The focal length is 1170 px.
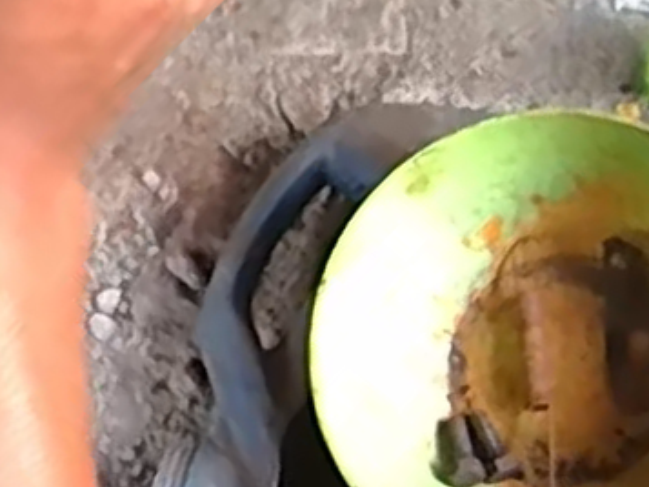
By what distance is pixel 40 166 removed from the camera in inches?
13.42

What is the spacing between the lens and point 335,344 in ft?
1.59

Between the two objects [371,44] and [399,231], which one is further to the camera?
[371,44]

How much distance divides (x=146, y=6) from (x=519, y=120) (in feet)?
0.70

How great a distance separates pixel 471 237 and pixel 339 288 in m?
0.08

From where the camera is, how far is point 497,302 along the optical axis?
1.747 feet

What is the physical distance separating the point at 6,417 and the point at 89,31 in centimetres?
10.4

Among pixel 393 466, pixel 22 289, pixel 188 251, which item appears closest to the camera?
pixel 22 289

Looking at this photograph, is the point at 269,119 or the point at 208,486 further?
the point at 269,119

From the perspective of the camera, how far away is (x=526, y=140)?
49.7 centimetres

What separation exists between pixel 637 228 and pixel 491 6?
0.613 ft

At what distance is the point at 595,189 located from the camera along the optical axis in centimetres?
51.2

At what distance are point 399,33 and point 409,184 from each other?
0.532ft

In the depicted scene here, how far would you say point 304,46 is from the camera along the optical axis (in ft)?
2.10

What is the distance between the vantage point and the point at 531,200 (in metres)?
0.52

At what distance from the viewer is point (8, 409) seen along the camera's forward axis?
322 millimetres

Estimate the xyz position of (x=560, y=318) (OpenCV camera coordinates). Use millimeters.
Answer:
(106, 33, 517)

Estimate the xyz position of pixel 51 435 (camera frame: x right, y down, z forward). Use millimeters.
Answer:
(-75, 53, 328)

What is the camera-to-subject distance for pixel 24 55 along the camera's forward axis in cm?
31.3

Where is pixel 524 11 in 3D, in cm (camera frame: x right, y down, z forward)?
(10.9, -12.6, 64.2)

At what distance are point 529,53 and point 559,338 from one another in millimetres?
187

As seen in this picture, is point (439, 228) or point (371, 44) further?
point (371, 44)

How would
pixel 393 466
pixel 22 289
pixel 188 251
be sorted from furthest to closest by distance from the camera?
1. pixel 188 251
2. pixel 393 466
3. pixel 22 289
